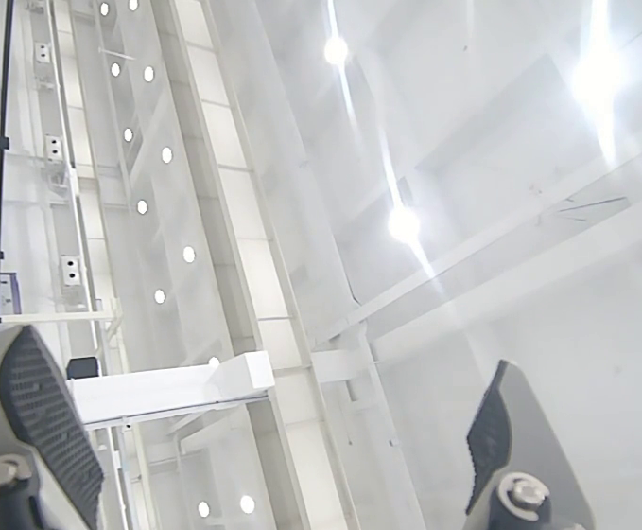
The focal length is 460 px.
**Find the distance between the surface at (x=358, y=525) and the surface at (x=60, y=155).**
635 centimeters

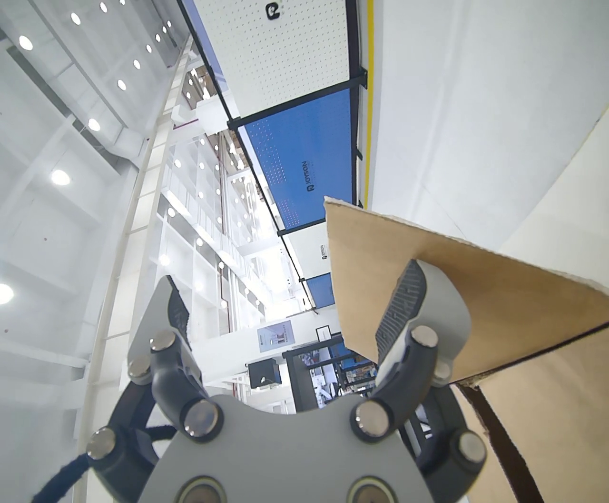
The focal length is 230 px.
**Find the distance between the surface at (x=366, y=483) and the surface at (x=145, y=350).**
8 centimeters

